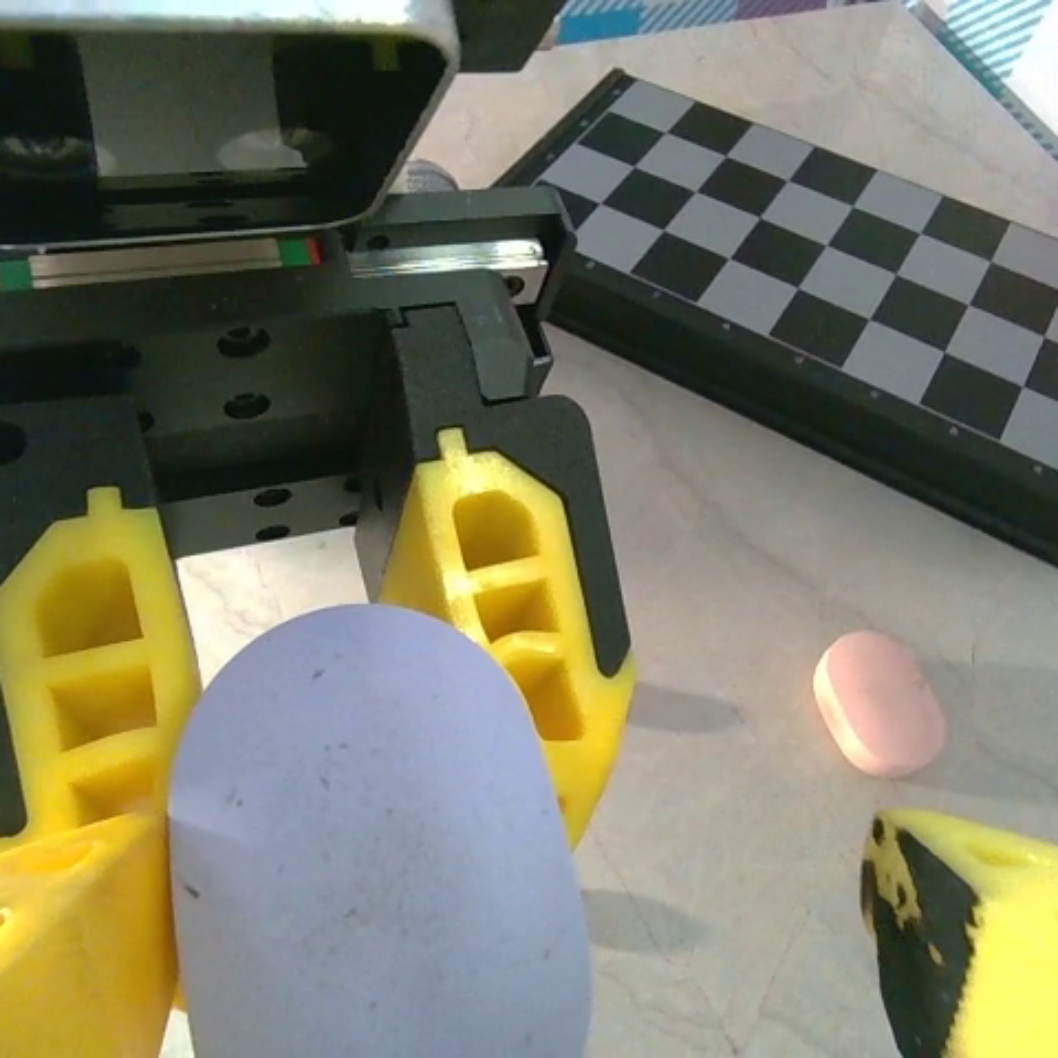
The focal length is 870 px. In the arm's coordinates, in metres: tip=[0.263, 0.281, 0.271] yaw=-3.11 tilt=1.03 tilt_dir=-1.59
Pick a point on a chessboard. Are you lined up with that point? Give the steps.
Chessboard: pixel (973, 358)
Going straight down, the gripper lands at: (528, 858)
Offset right in the picture ≈ 0.244 m
Offset up in the picture ≈ 0.282 m
Picture right, in the arm's axes = (cos(yaw), sin(yaw)) = (cos(-3.11), sin(-3.11)) = (-1.000, -0.032)
Picture up, in the arm's axes = (-sin(yaw), cos(yaw)) = (0.032, -1.000)
Move = offset right * picture right + offset up * picture up = 0.244 * (-1.000, -0.032) + 0.282 * (0.032, -1.000) = (-0.235, -0.290) m
Goal = tip + move = (0.263, 0.281) + (-0.235, -0.290) = (0.028, -0.009) m
Length of the move = sqrt((-0.235)^2 + (-0.290)^2) = 0.373 m
Lined up (within 0.02 m)? 0.373 >= 0.02, so no
